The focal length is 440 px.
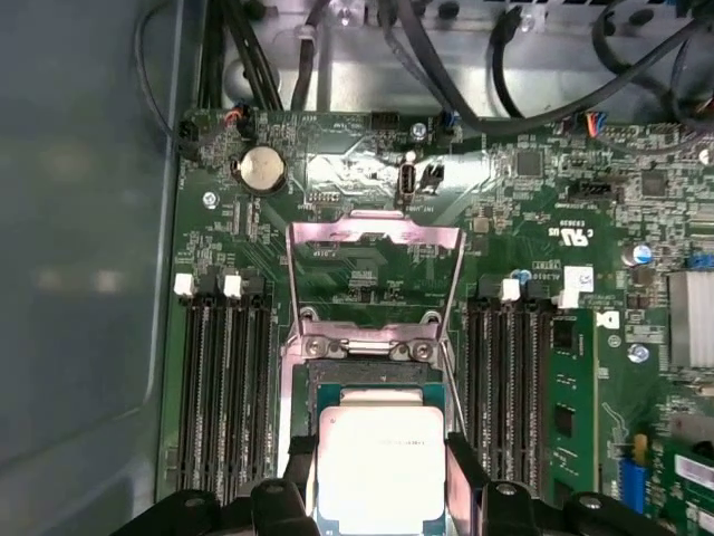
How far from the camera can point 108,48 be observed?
147 mm

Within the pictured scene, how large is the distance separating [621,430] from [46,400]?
0.219 metres

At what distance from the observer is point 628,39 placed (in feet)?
0.741

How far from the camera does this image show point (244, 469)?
0.623ft

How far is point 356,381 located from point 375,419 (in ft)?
0.083

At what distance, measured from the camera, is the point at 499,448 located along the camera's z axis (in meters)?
0.189

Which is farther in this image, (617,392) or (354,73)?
(354,73)

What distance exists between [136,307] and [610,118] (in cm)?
23.7

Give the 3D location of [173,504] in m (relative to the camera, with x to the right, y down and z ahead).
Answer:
(-0.041, 0.053, 0.099)

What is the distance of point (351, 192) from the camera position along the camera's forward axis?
0.203 metres

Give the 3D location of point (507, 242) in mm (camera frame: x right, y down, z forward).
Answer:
(69, -13, 201)

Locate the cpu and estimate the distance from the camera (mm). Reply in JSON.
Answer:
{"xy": [379, 458], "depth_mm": 147}

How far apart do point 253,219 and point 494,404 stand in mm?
135

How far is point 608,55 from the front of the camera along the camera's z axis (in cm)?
19.6

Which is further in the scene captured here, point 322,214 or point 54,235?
point 322,214

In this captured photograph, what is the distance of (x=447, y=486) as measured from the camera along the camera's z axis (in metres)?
0.144

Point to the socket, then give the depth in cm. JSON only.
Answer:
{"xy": [363, 345], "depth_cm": 19.0}

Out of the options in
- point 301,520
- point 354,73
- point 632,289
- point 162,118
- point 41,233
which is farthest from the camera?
point 354,73

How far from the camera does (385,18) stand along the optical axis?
160 millimetres
